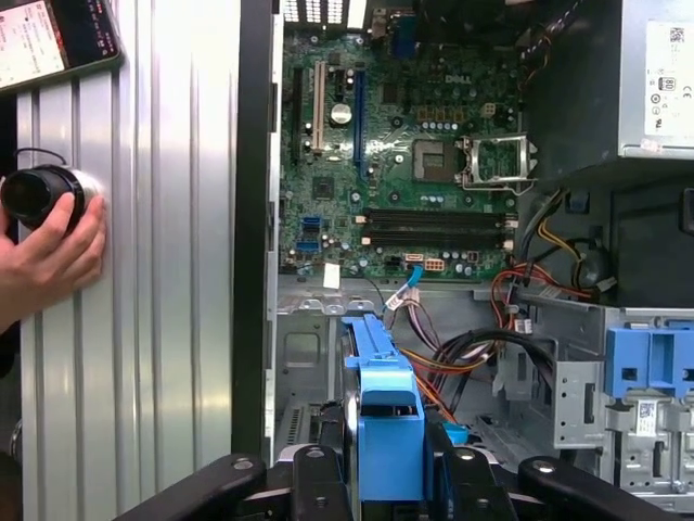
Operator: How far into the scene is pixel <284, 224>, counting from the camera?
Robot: 0.424 m.
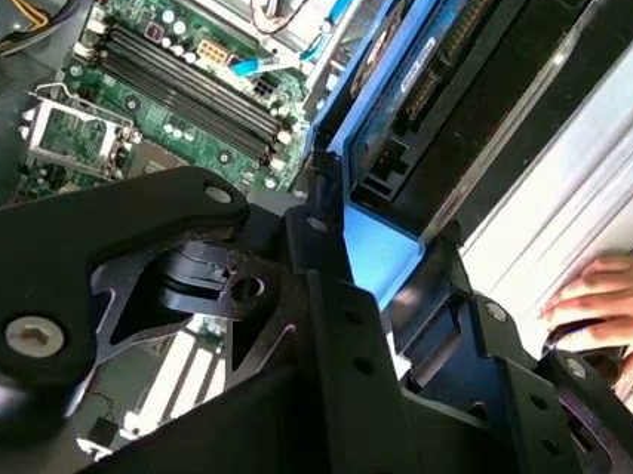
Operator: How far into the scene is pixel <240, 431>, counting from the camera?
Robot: 0.071 m.
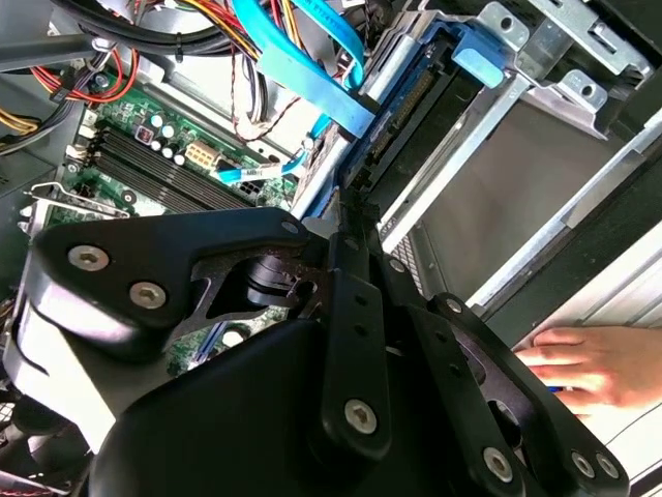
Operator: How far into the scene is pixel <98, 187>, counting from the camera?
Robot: 0.313 m.
